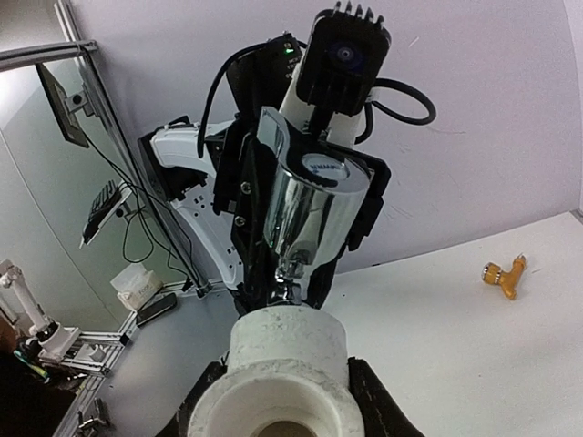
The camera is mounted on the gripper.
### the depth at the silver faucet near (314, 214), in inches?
It's roughly 4 in from the lens.

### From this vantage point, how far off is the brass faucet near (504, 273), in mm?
489 mm.

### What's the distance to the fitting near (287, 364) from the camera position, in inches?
3 in, roughly.

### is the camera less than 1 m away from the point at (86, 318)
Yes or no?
No.

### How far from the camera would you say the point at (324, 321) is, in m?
Depth: 0.09 m.

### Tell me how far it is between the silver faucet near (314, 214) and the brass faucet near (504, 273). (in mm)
It comes to 578 mm.

